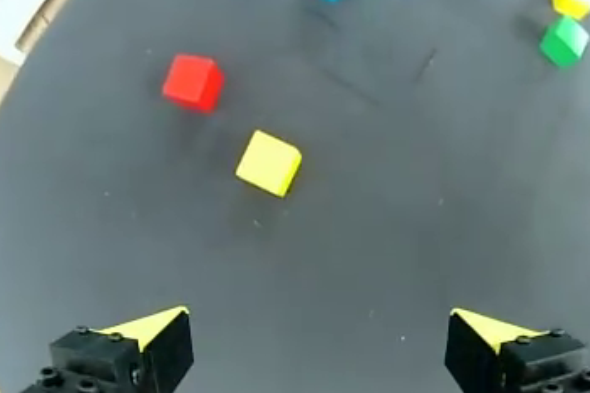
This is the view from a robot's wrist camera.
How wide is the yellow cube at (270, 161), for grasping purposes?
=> My estimate is 35mm.
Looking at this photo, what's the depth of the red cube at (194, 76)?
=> Somewhere near 226mm.
